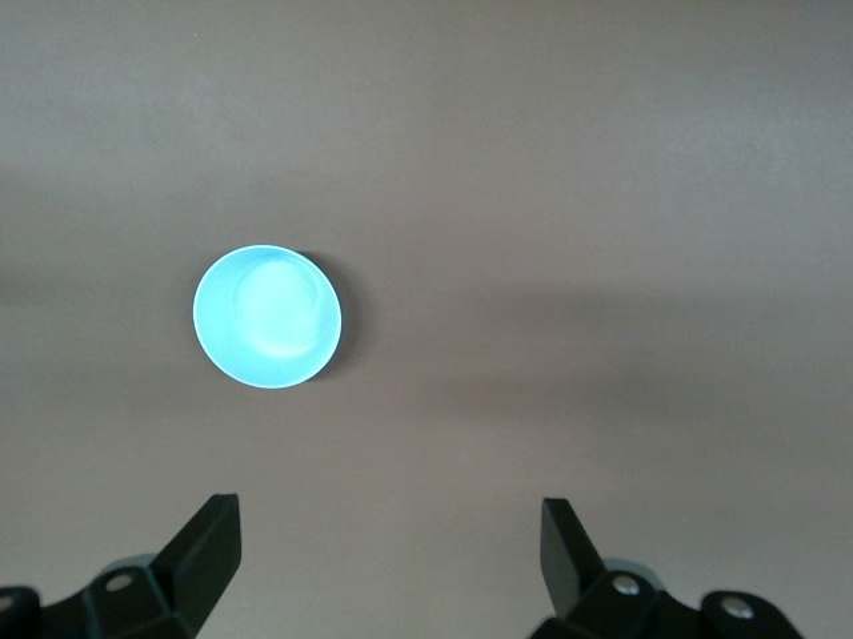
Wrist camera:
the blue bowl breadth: 120 mm.
